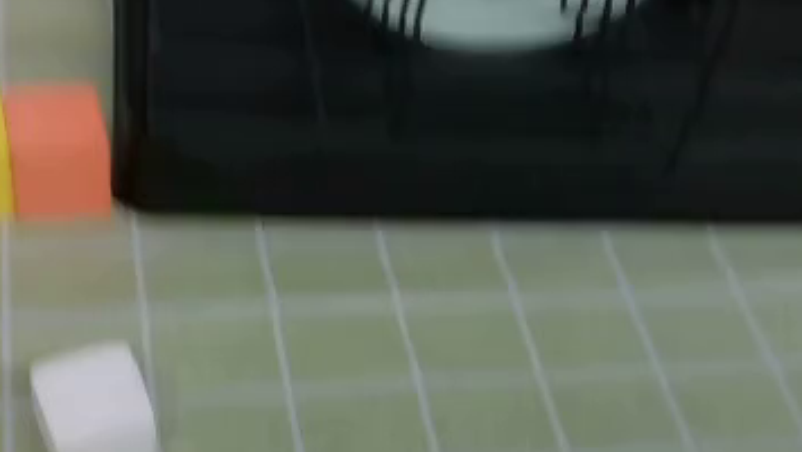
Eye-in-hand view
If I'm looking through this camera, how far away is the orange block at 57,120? Somewhere near 53.6 centimeters.
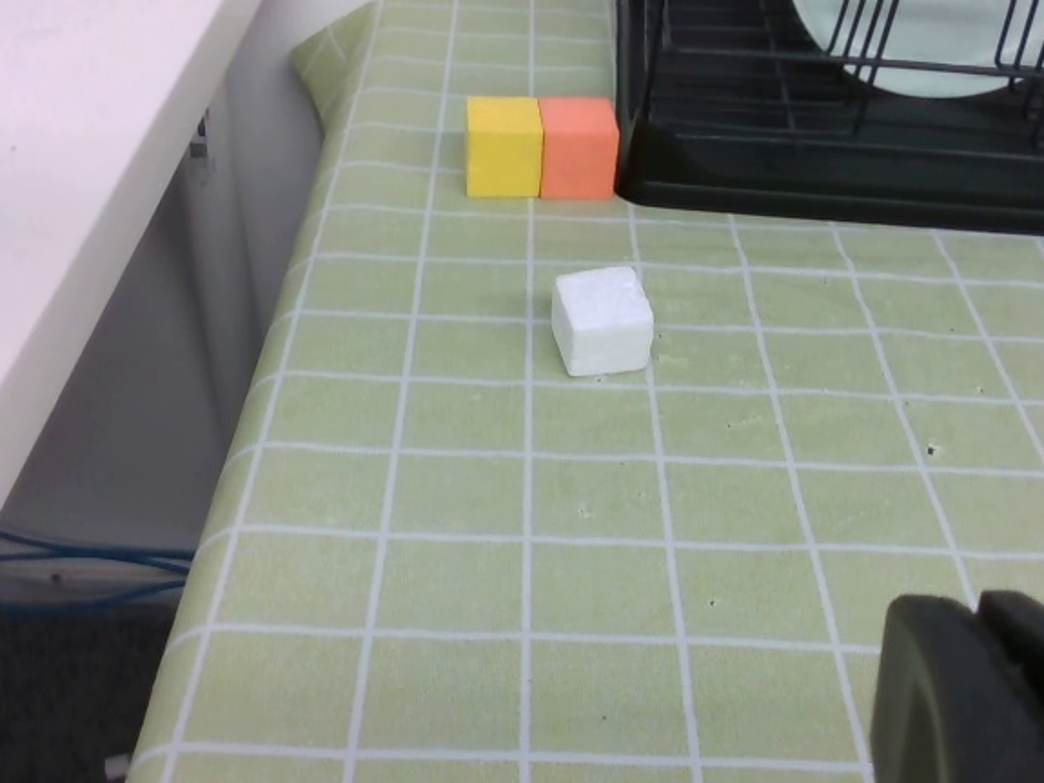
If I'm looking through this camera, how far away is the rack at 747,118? Somewhere near 57.7 centimeters.
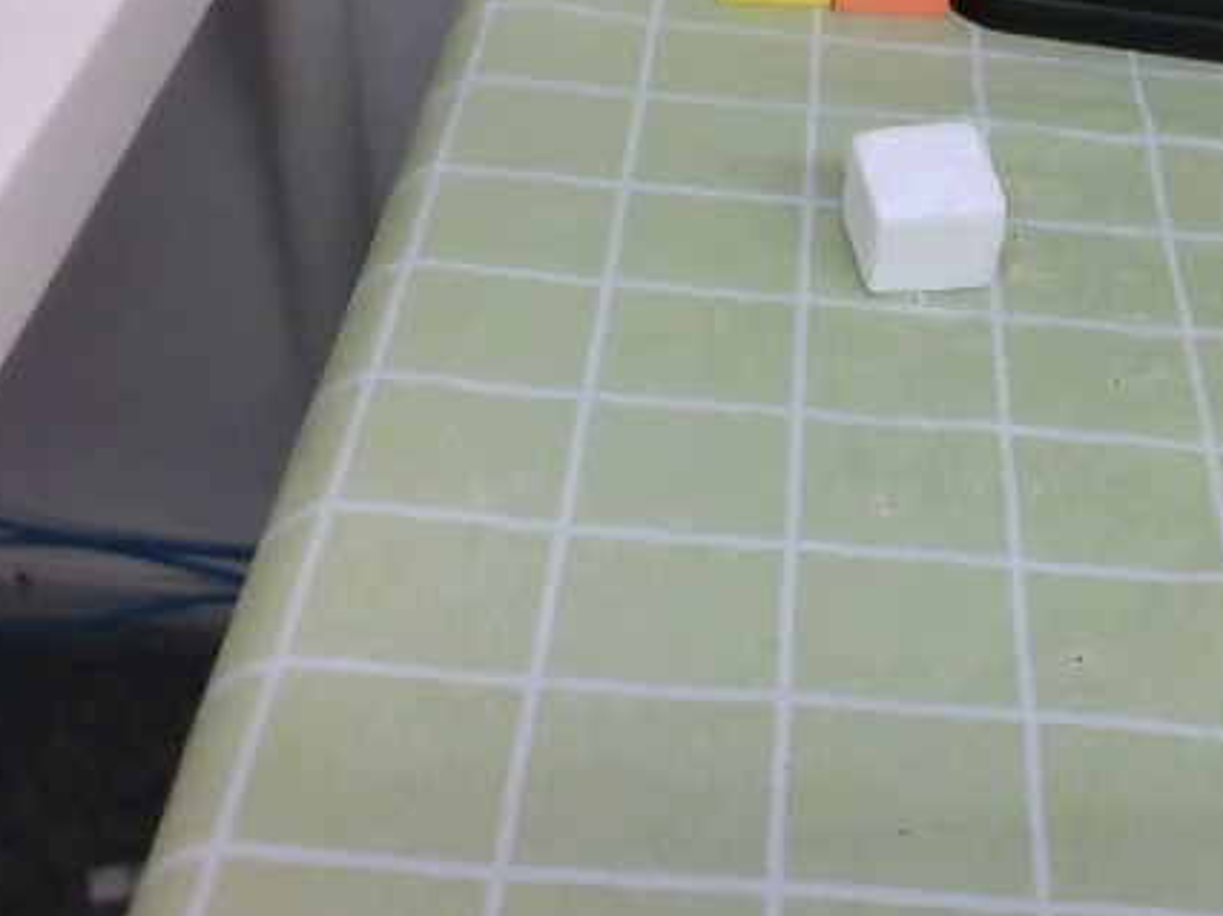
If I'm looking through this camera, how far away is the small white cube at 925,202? Somewhere near 43.6 centimeters.
